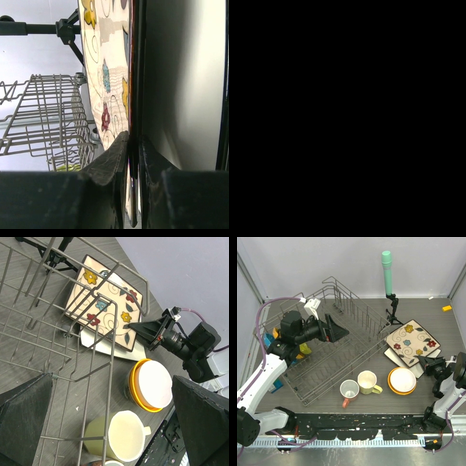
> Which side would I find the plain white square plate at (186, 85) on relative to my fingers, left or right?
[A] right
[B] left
[A] right
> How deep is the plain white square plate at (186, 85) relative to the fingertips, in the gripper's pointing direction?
0.9 cm
